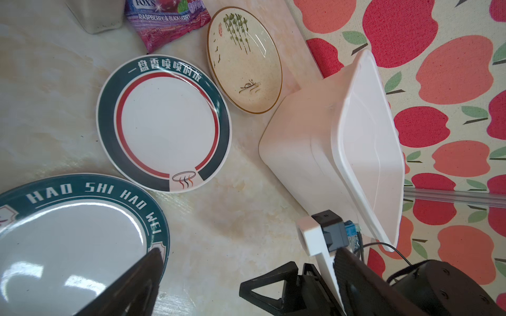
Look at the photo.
Seen from the wrist camera, the lettered plate near [164, 125] is offset from the fingertips by 12.2 centimeters to the left.
Seen from the wrist camera, the cream plant-print plate near [245, 63] is offset from the fingertips by 0.9 centimeters to the left.
In the gripper's camera frame, the direction toward the cream plant-print plate near [245, 63] is up.
Moving straight along its axis, the tool tip reaches the level of the cream plant-print plate near [245, 63] after 32.7 centimeters.
